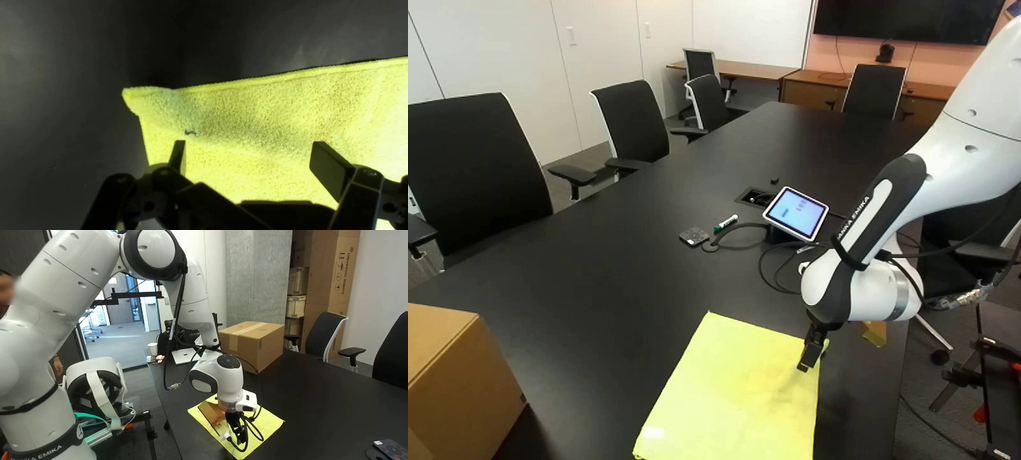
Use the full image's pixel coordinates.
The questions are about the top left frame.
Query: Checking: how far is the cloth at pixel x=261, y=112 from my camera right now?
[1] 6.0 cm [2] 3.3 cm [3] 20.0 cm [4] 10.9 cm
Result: [3]
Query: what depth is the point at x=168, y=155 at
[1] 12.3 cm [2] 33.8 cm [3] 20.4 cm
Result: [3]
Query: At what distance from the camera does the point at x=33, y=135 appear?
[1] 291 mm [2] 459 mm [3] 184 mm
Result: [3]
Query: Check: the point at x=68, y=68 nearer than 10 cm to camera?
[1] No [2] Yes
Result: [1]
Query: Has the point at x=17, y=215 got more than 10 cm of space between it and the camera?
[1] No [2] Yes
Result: [2]
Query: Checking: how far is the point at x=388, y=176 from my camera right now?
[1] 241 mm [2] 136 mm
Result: [1]
